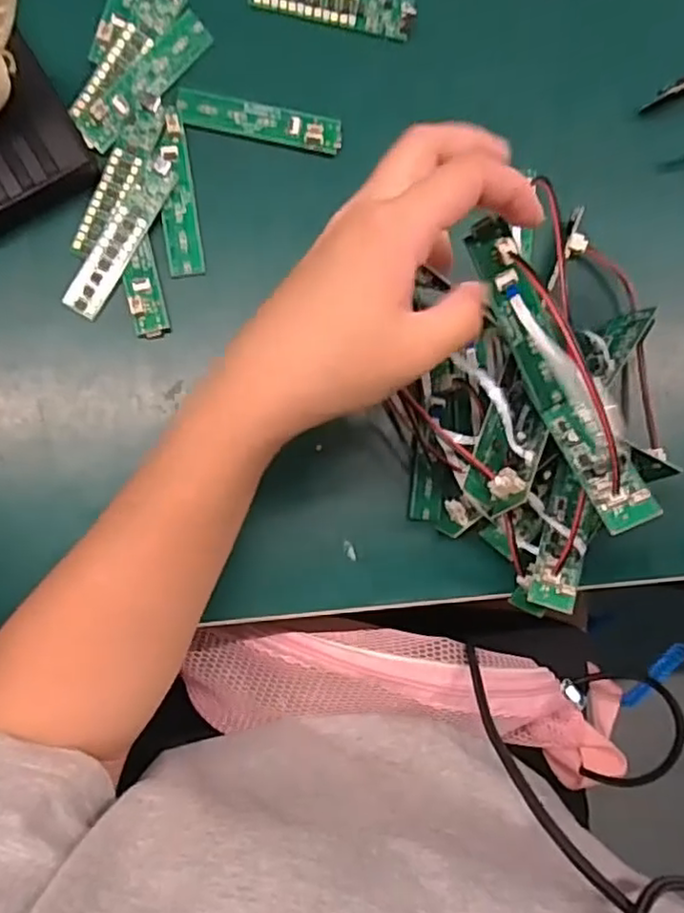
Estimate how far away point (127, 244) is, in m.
0.324
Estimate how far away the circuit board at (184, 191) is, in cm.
33.1
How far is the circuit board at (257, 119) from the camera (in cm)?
33.5
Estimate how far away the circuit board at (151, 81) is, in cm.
32.6
